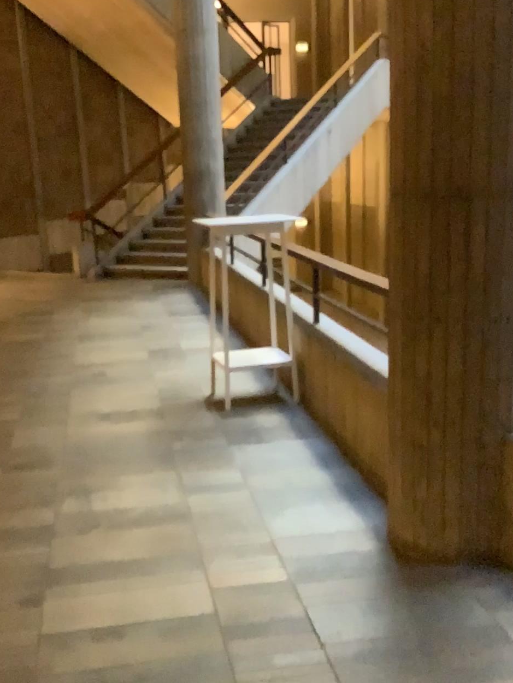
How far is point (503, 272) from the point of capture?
3.12 m

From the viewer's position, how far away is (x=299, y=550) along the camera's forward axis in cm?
351

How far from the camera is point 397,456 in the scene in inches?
135

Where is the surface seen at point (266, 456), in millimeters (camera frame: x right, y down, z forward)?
(53, 613, 4668)

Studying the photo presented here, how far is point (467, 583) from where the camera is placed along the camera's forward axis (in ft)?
10.5

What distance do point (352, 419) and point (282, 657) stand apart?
176 centimetres

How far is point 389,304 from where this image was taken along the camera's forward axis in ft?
11.0

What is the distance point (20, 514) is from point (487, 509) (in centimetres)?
206

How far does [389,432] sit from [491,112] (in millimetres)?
1250

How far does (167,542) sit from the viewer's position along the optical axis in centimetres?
362

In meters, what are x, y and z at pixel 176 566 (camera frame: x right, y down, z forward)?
(-0.31, 0.88, 3.39)

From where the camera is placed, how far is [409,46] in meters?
3.08

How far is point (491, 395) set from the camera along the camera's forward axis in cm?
320

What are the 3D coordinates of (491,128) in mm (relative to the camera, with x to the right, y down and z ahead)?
(794, -717, 3016)

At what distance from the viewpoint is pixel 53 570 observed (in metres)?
3.38
